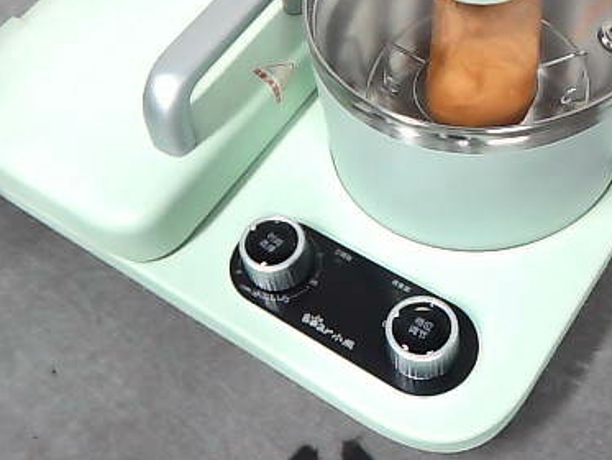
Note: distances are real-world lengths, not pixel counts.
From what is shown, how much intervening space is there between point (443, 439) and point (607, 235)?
0.430 feet

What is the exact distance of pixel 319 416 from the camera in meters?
0.388

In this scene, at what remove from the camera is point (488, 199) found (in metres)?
0.326

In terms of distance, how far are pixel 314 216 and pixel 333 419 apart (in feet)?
0.356

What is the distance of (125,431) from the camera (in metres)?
0.400

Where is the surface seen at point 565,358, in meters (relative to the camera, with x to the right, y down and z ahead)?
(0.138, 0.068, 0.386)

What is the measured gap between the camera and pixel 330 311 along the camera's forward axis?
1.170ft

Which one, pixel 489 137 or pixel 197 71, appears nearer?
pixel 489 137

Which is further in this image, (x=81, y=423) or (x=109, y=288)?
(x=109, y=288)

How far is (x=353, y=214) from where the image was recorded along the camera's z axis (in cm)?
38.7

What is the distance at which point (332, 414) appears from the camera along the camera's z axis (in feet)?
1.272

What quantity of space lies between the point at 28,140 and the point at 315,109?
156 mm

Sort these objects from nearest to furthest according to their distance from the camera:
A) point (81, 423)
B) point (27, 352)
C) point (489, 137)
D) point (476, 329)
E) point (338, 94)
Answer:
point (489, 137) < point (338, 94) < point (476, 329) < point (81, 423) < point (27, 352)

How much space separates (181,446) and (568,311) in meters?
0.211

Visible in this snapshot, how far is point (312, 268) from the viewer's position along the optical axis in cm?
36.8

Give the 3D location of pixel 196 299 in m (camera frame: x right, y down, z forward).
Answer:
(-0.056, 0.035, 0.375)

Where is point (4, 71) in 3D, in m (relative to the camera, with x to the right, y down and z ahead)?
(-0.171, -0.089, 0.436)

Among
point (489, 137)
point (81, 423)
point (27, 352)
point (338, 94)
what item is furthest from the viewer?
point (27, 352)

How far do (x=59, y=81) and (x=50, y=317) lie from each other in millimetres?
138

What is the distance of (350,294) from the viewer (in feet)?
1.180

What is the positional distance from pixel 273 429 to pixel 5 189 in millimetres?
204

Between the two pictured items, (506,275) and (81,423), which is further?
(81,423)

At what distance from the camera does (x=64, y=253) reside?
472mm
